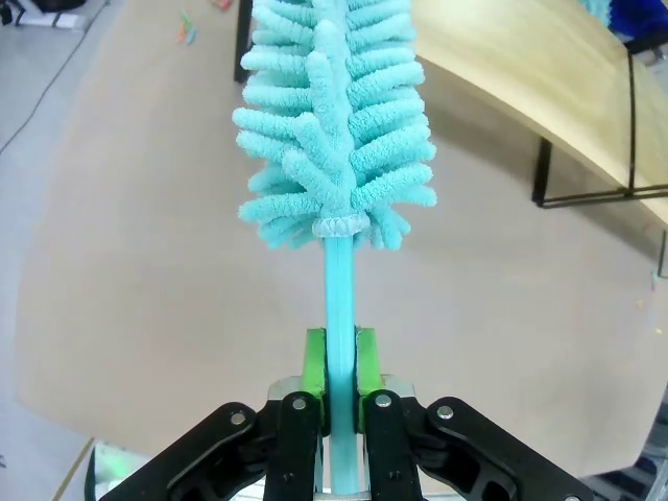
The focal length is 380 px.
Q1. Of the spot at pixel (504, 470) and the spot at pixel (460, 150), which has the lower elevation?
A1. spot at pixel (460, 150)

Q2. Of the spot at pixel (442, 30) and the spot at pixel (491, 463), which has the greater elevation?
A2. spot at pixel (491, 463)

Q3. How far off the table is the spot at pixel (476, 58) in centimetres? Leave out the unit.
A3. 16.0

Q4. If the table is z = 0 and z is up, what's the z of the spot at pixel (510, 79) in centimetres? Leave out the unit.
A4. 16.0

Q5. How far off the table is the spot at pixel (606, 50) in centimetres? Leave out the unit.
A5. 15.4

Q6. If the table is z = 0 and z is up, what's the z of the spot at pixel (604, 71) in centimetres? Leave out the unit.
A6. 15.5

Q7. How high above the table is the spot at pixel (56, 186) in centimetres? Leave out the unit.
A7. 0.0

